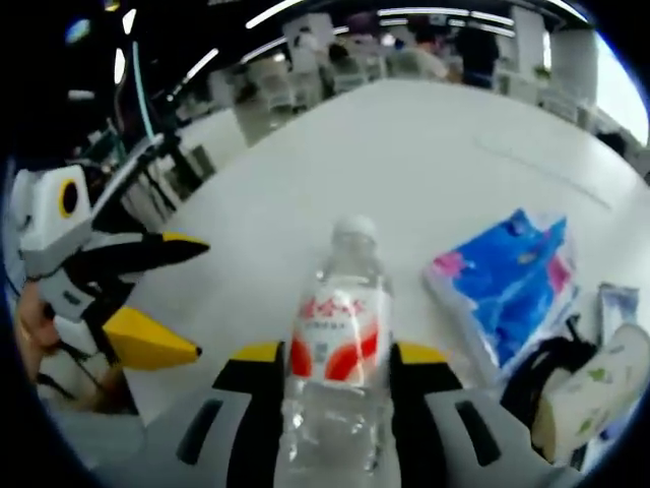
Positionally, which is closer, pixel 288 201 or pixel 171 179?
pixel 288 201

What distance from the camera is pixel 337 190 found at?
9.73 inches

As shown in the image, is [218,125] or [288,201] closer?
[288,201]

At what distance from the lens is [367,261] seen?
0.124 metres

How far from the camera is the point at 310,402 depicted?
0.249ft

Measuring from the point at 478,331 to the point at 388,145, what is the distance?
0.932 feet

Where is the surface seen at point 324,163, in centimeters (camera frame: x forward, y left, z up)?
(29.8, 1.4, 12.3)

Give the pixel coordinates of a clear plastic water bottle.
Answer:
[340, 336]

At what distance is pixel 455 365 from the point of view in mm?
110

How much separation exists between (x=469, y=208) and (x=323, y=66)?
121.31 inches

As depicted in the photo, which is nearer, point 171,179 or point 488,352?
point 488,352

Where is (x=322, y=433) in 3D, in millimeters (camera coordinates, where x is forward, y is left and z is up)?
(65, 5, -77)

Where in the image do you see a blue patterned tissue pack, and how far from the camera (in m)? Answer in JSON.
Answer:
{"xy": [508, 284], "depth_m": 0.105}

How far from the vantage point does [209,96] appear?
126.86 inches

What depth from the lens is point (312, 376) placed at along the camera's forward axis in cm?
8.2

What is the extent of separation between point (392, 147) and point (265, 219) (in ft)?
0.678

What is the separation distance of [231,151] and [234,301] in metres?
1.770

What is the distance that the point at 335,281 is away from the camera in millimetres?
111

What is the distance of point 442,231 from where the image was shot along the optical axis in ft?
0.584
